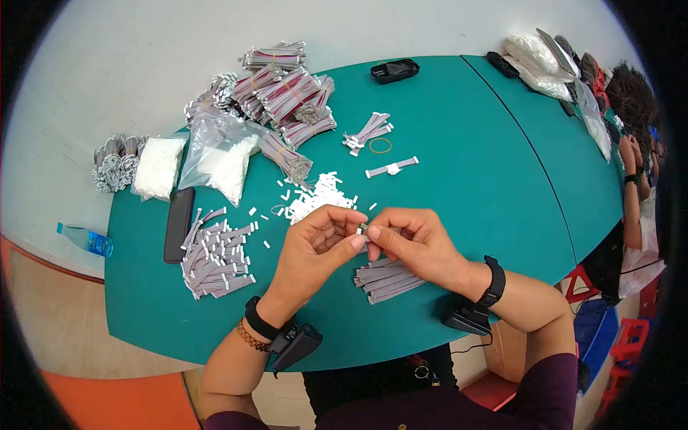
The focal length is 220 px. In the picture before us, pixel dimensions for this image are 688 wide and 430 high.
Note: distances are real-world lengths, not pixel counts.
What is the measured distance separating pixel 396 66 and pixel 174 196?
59.8cm

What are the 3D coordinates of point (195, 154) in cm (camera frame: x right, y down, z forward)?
(-25.2, -9.7, 32.7)

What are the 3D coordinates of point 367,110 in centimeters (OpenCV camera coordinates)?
(6.1, -19.0, 39.1)

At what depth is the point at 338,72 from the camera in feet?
1.500

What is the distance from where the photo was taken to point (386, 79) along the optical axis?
413 mm

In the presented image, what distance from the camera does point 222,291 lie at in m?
0.306

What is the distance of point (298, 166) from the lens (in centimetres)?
33.7

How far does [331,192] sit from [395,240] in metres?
0.160

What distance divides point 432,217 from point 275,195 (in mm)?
252

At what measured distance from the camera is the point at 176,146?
401 mm

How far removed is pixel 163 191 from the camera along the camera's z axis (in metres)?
0.385

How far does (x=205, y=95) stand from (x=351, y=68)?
35.9 centimetres

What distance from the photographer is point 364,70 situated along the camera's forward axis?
17.74 inches

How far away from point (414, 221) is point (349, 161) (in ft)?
0.598

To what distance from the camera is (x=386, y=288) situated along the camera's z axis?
275 millimetres

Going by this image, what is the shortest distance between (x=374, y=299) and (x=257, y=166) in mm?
302

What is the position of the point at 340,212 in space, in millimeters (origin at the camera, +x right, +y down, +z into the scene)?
(4, 3, 232)

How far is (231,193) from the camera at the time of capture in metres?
0.361
